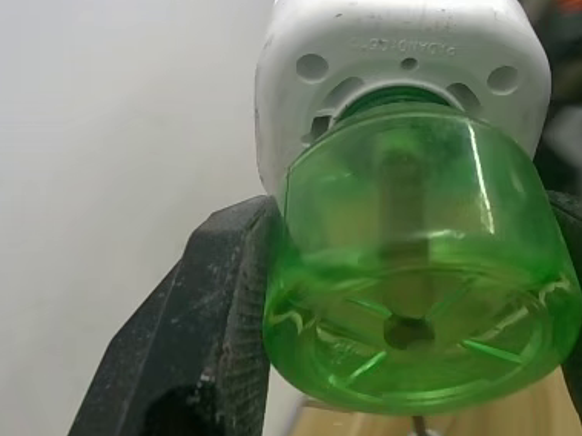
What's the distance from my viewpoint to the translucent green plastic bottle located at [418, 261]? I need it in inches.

2.7in.

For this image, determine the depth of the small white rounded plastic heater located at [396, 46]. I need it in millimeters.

93mm.

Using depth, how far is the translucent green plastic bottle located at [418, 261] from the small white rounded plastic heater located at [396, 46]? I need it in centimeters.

4.0cm.

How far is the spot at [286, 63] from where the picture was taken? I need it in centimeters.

9.7cm.

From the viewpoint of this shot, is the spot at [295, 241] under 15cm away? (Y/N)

Y.

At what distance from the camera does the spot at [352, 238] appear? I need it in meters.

0.075m.

